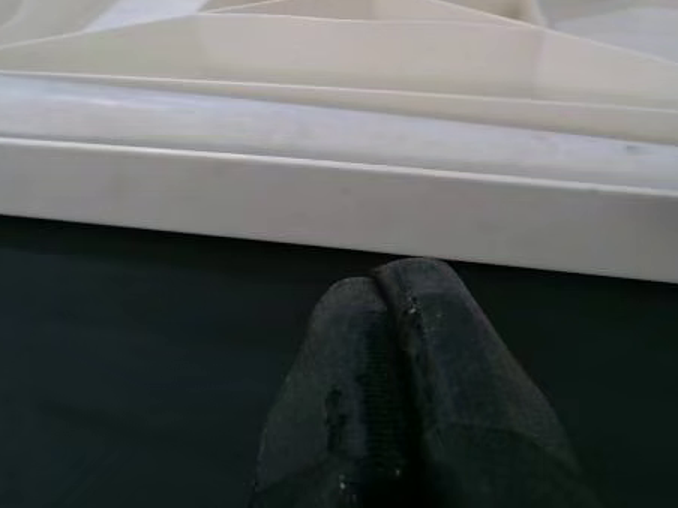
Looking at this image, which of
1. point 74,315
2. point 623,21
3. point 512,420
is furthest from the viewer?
point 623,21

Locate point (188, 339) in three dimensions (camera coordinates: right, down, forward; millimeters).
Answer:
(-47, 27, 192)

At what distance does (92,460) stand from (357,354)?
0.129 m

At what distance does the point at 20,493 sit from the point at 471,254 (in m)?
0.142

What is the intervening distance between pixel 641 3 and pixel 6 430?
14.03 inches

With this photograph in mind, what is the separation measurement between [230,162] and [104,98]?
0.052 m

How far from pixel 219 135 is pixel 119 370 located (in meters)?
0.078

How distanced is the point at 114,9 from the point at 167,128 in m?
0.213

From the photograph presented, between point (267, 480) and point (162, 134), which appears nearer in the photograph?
point (267, 480)

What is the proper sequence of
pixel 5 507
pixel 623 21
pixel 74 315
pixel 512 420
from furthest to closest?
1. pixel 623 21
2. pixel 74 315
3. pixel 5 507
4. pixel 512 420

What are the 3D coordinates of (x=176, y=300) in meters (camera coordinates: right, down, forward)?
(-0.054, 0.016, 0.202)

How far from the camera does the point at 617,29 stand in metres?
0.311

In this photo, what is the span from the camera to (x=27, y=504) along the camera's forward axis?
0.162 meters

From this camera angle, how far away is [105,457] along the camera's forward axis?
0.555ft

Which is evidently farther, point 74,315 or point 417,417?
point 74,315

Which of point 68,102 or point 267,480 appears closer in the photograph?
point 267,480

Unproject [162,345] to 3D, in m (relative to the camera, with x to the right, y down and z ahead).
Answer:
(-0.055, 0.029, 0.191)

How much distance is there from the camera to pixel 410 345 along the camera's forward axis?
7.2 centimetres

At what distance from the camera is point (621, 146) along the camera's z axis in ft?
0.557

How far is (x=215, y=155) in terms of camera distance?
18.1 cm

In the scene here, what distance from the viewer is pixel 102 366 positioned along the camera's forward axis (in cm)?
18.8

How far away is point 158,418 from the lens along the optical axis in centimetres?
17.6

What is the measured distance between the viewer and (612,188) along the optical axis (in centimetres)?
16.6
